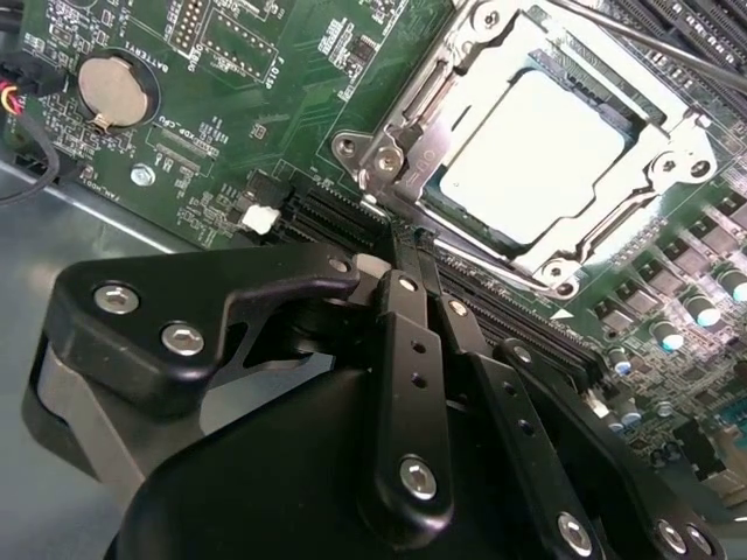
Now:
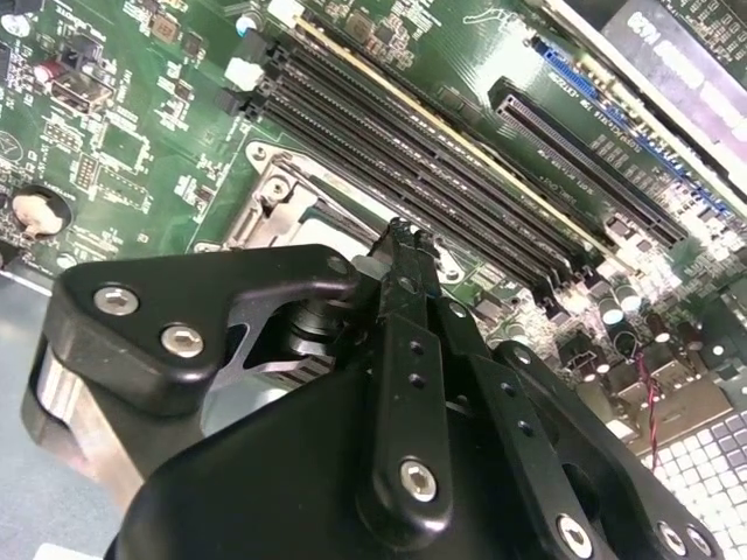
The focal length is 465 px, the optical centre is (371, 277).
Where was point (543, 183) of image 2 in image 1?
out of view
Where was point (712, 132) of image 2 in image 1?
out of view
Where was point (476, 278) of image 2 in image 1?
[734, 174]
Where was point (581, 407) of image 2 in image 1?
on the gripper
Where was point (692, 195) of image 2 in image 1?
out of view
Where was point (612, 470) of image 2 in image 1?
on the gripper
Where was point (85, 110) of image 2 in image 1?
out of view
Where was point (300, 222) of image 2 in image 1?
[510, 82]
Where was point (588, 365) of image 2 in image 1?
out of view
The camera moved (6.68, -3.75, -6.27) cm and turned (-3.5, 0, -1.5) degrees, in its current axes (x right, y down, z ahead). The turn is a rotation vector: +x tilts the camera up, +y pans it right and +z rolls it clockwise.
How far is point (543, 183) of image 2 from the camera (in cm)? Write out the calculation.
Same point in image 1: out of view, so can't triangulate
Estimated depth ~ 17.2 cm
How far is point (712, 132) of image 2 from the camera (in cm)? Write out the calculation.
Same point in image 1: out of view, so can't triangulate
Estimated depth ~ 8.9 cm
